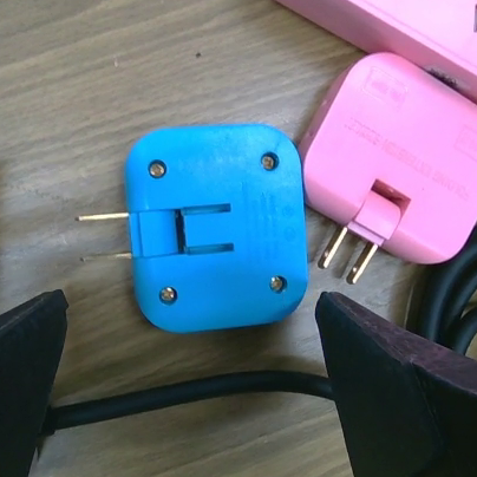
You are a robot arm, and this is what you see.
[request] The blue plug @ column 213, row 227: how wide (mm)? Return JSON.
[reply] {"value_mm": 56}
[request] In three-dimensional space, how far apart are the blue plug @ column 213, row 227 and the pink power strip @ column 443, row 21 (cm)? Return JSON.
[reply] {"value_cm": 9.2}
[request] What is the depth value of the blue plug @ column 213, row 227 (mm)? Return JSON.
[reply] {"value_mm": 145}
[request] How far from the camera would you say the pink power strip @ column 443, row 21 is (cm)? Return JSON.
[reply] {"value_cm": 13.6}
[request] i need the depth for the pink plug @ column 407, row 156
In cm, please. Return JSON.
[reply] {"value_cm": 15.2}
